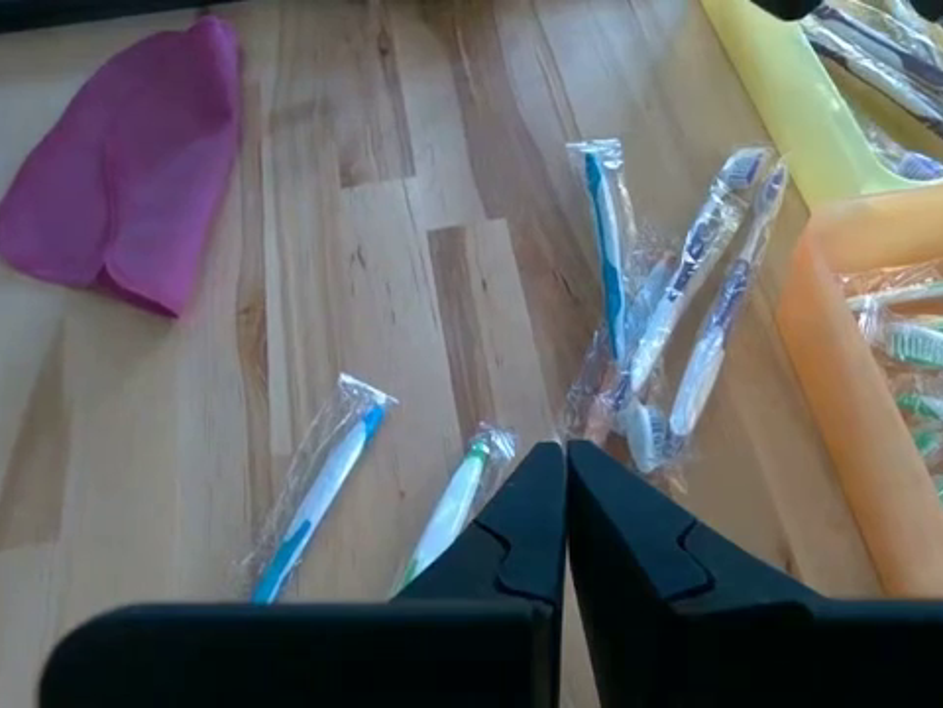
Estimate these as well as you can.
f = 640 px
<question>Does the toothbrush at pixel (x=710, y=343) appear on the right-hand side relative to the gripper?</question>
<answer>Yes</answer>
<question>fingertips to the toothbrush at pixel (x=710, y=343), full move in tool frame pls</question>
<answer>8.2 cm right, 4.5 cm down and 18.6 cm forward</answer>
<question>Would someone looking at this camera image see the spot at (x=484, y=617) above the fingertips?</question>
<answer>No</answer>
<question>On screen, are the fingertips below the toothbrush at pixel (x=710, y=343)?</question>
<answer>Yes</answer>
